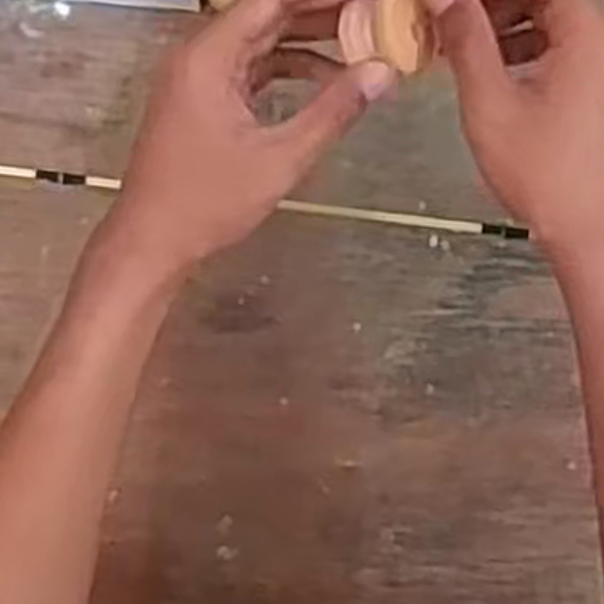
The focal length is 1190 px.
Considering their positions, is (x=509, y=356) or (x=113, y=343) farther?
(x=509, y=356)

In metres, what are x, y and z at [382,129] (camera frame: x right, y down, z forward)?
(0.043, -0.091, 0.629)

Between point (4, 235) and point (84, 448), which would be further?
point (4, 235)

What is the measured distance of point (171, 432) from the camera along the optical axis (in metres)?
0.622

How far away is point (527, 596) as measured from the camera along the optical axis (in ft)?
2.033

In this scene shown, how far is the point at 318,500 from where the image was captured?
2.056 feet

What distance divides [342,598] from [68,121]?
287mm

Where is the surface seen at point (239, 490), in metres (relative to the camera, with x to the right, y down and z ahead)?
(-0.033, 0.097, 0.625)

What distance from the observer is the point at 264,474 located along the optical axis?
62.6cm

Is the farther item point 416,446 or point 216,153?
point 416,446

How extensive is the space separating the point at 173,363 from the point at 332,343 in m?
0.084

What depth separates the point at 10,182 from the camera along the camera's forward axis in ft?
2.047

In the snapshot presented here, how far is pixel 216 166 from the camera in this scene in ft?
1.480

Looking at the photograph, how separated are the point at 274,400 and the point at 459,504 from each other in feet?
0.355

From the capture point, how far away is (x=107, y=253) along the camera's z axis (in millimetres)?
451

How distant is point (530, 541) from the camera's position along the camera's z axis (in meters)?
0.622

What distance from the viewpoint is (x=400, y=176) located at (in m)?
0.635

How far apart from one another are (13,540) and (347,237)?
0.875 ft

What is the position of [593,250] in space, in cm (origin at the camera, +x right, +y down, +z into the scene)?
(10.5, -1.9, 43.5)

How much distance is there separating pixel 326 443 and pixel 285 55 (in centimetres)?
22.1
